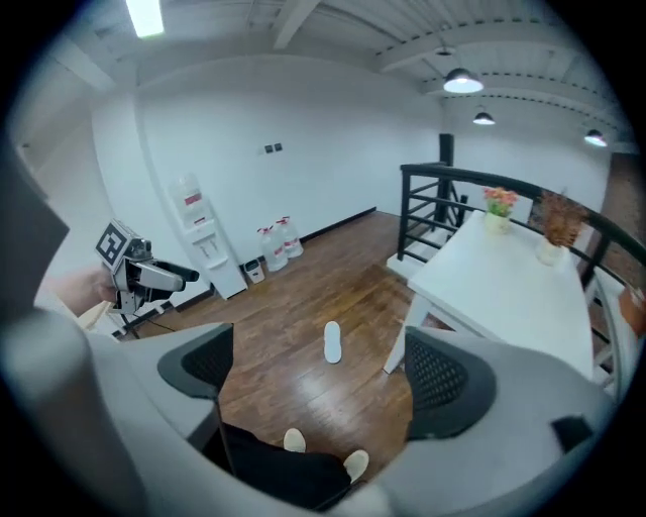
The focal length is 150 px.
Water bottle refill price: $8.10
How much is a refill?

$8.10

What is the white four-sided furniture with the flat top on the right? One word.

Table

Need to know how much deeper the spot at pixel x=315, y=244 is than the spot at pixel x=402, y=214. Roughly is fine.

1.1 m

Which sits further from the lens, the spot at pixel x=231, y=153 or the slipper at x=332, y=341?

the spot at pixel x=231, y=153

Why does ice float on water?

Ice floats because it is less dense than liquid water.

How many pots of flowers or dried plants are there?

Two

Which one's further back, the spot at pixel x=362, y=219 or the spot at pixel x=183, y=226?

the spot at pixel x=362, y=219

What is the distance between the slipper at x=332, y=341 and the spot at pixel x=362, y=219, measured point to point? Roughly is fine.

2.4 m

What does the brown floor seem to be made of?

It seems to be made of wood or wood-look planks.

